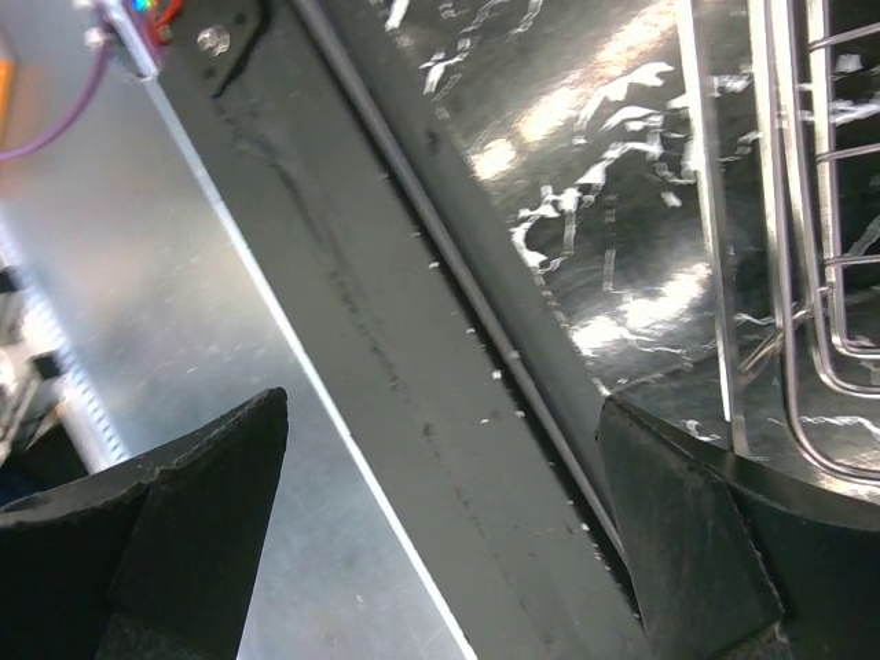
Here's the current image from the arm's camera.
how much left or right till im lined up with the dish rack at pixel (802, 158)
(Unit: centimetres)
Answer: right 11.8
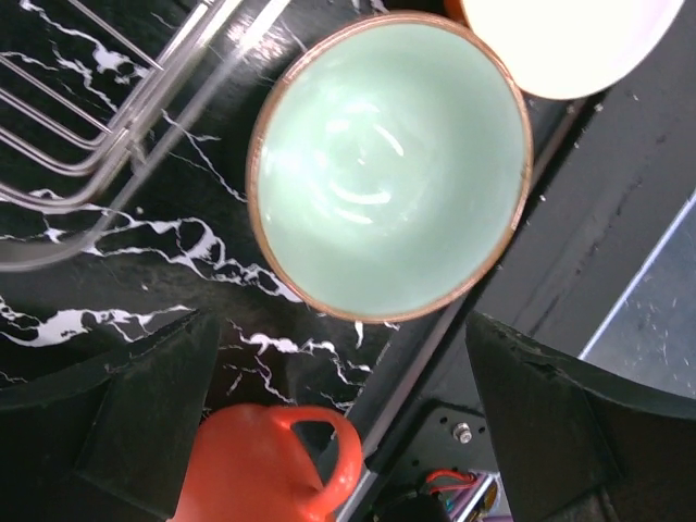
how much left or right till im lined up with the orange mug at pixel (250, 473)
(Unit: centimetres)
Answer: left 4.4
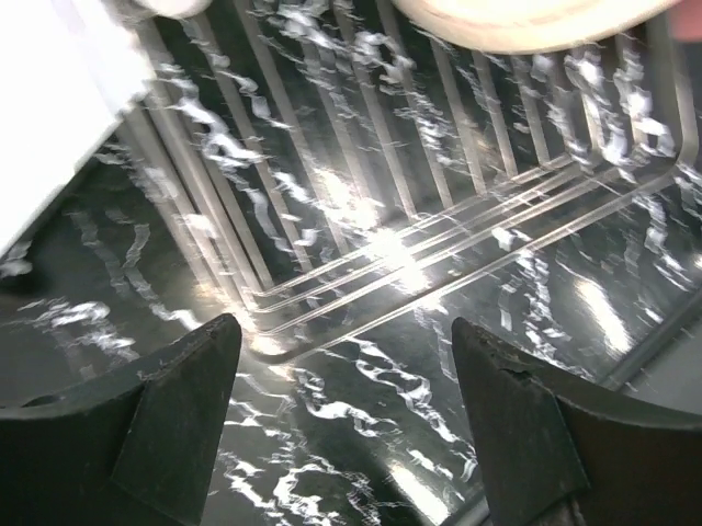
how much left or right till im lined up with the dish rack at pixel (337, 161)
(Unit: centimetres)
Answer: left 1.1
